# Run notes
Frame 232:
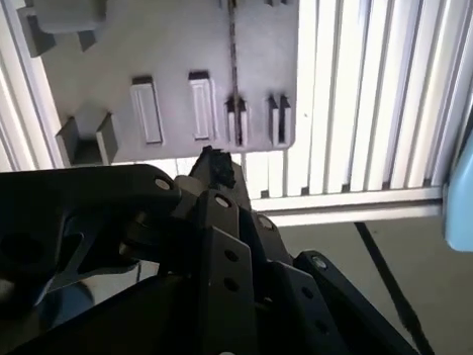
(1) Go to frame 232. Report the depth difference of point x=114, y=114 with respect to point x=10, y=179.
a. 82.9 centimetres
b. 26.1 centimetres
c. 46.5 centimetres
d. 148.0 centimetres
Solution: b. 26.1 centimetres
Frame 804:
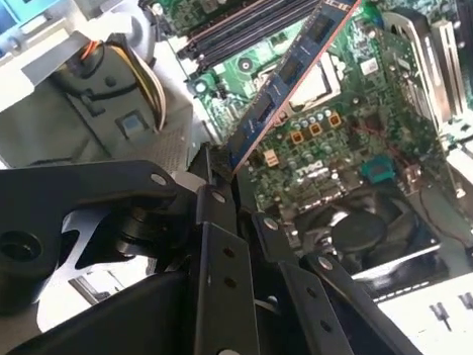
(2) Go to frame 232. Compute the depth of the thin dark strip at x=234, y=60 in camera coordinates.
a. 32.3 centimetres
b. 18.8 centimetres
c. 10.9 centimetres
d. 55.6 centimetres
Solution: a. 32.3 centimetres
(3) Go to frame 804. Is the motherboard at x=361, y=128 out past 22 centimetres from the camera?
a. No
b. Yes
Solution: b. Yes
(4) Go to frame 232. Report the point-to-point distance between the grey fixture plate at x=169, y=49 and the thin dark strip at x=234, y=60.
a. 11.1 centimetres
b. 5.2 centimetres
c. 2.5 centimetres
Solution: b. 5.2 centimetres
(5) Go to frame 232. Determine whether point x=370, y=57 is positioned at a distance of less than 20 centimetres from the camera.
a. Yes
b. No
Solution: b. No
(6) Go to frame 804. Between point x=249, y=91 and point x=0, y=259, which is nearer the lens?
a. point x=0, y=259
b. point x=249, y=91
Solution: a. point x=0, y=259
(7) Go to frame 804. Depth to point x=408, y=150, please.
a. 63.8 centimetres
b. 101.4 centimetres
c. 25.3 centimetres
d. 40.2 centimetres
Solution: d. 40.2 centimetres
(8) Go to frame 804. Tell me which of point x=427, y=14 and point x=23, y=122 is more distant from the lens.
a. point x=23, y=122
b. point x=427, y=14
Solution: b. point x=427, y=14
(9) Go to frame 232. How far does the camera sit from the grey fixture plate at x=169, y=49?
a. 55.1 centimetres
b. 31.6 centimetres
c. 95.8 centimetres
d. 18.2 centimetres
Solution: b. 31.6 centimetres
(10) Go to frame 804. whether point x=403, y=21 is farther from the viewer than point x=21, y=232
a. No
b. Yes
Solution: b. Yes
